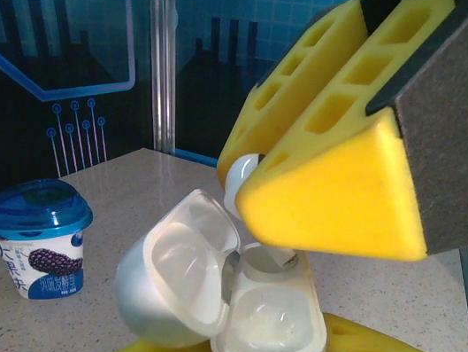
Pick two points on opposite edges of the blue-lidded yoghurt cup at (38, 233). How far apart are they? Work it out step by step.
Real size ~ 12.8 cm
Edges: (38, 180), (38, 299)
Apparent size = 299 - 180 = 119 px
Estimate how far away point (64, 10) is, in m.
0.566
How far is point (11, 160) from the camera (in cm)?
55.5
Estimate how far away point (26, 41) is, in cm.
52.8
